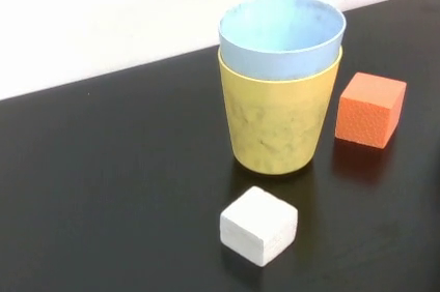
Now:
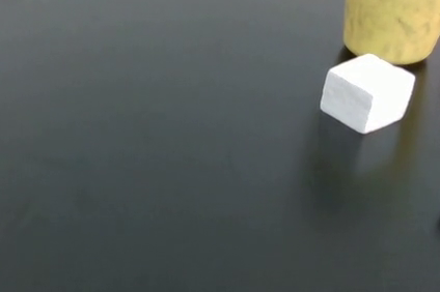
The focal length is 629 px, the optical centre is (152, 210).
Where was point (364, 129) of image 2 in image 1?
[262, 263]
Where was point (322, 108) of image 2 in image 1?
[222, 241]
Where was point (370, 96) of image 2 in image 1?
[261, 240]
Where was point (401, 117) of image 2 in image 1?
[292, 241]
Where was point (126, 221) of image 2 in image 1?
out of view
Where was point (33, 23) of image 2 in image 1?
out of view
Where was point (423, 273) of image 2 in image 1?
out of view
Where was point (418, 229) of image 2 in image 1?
out of view
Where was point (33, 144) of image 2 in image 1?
out of view
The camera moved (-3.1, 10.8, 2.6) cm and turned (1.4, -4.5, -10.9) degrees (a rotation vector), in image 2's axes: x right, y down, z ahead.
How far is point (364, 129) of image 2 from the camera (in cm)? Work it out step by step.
Match in image 1: (262, 263)
Lens distortion: small
With the camera's turn undone = (262, 263) rotated by (-1.4, 4.5, 10.9) degrees = (300, 304)
Parallax in y = 304 − 129 = 175 px
Pixels from centre = 304 − 210 = 94 px
Depth = (focal length × move down − pixels from centre × move ahead) / parallax = (629 × 10.8 − 94 × 2.6) / 175 = (6793.2 − 244.4) / 175 = 6548.8 / 175 = 37.4 cm
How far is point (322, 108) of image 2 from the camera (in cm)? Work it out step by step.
Match in image 1: (222, 241)
Lens distortion: small
With the camera's turn undone = (222, 241) rotated by (-1.4, 4.5, 10.9) degrees = (264, 274)
Parallax in y = 274 − 108 = 166 px
Pixels from centre = 274 − 210 = 64 px
Depth = (focal length × move down − pixels from centre × move ahead) / parallax = (629 × 10.8 − 64 × 2.6) / 166 = (6793.2 − 166.4) / 166 = 6626.8 / 166 = 39.9 cm
